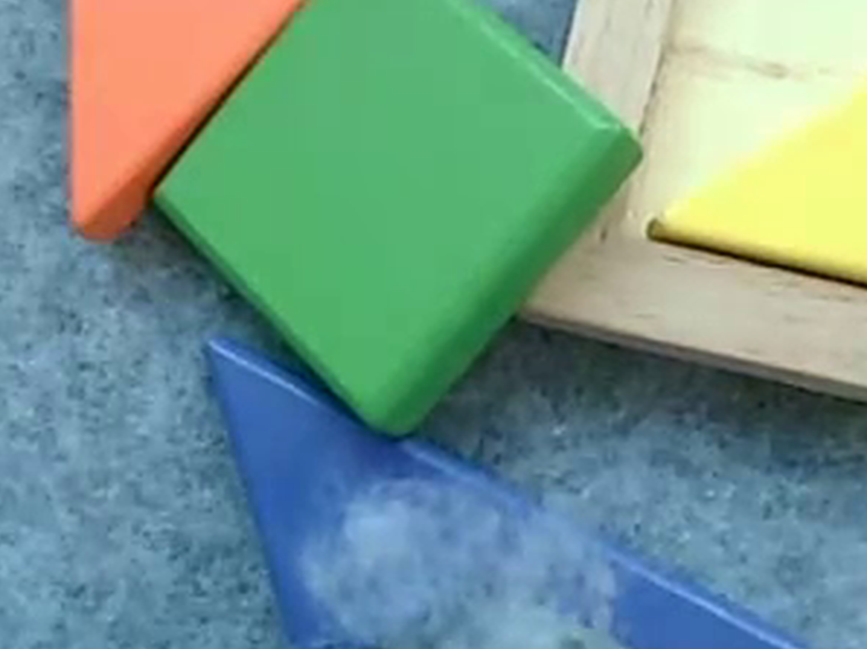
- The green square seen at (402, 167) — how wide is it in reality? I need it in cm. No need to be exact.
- Approximately 3 cm.
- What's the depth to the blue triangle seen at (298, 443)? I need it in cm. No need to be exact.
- I'd estimate 12 cm.
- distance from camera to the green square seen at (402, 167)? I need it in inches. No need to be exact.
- It's 5 in away.
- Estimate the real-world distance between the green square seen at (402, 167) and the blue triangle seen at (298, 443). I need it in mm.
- It's about 28 mm.
